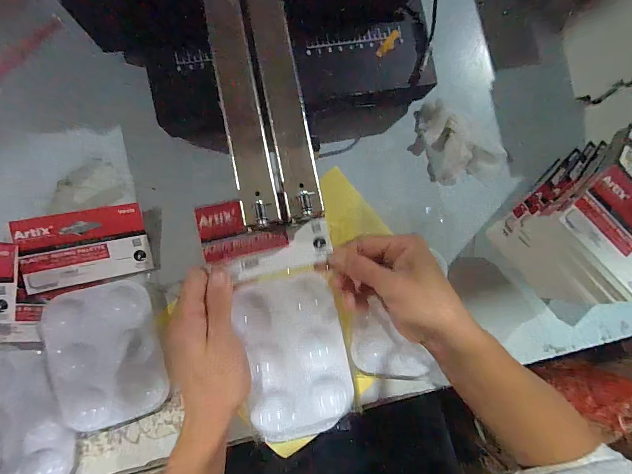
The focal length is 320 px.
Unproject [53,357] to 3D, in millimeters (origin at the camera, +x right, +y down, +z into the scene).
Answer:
(-226, 104, 274)

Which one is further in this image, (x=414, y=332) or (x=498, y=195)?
(x=498, y=195)

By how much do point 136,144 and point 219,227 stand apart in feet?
0.466

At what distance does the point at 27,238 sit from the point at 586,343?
22.80 inches

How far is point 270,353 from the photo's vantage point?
0.253 metres

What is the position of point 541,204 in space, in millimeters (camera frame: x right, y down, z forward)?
(224, -32, 315)

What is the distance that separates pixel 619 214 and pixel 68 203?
495mm

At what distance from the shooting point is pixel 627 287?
277 mm

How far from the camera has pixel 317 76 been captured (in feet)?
0.972

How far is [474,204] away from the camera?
0.351 metres

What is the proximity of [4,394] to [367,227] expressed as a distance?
1.129ft

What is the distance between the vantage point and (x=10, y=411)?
0.860 feet

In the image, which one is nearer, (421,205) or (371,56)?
(371,56)

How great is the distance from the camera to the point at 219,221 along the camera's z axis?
251mm

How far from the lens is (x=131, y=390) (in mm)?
297

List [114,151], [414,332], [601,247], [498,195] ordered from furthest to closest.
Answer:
[498,195] > [114,151] > [601,247] > [414,332]

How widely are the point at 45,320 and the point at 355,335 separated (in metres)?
0.273

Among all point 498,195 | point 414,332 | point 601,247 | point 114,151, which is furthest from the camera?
point 498,195

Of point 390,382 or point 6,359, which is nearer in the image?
point 6,359

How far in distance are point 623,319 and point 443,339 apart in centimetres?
30.1

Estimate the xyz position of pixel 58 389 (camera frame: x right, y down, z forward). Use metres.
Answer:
(-0.221, 0.131, 0.273)

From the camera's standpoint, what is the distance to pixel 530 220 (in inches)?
12.22

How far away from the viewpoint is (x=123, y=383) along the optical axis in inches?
11.59
